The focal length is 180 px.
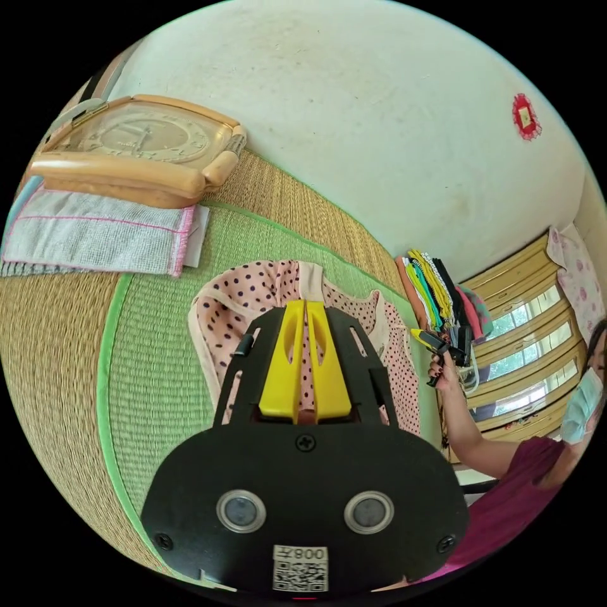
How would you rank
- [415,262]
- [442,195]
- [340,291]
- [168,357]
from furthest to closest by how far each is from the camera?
1. [415,262]
2. [442,195]
3. [340,291]
4. [168,357]

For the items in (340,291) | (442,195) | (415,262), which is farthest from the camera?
(415,262)

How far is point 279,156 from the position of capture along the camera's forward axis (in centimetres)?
59.0

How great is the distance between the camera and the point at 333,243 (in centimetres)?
66.9

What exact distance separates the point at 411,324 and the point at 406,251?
2.121 feet

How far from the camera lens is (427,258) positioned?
1.077 meters

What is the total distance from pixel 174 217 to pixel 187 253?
0.085 m

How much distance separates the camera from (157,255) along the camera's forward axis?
0.706 ft

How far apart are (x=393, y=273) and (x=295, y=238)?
858 mm

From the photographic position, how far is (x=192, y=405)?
212 millimetres

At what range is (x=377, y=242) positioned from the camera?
43.15 inches

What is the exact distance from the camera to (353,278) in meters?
0.663

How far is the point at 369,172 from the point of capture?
2.267 feet

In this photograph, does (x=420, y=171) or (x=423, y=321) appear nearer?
(x=420, y=171)

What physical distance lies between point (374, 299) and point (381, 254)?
517 mm

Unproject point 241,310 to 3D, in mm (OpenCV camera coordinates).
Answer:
(-118, 2, 314)

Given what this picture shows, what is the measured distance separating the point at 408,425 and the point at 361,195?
1.138 m

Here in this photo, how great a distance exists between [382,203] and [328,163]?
1.371 ft

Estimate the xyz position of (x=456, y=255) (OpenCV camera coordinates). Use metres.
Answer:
(1.622, -0.571, 1.436)

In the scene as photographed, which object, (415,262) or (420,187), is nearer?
(420,187)

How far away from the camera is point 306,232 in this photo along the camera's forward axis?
0.575 m

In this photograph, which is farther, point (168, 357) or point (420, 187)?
point (420, 187)

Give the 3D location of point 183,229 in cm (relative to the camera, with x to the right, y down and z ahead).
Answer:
(-22.2, -14.5, 25.8)
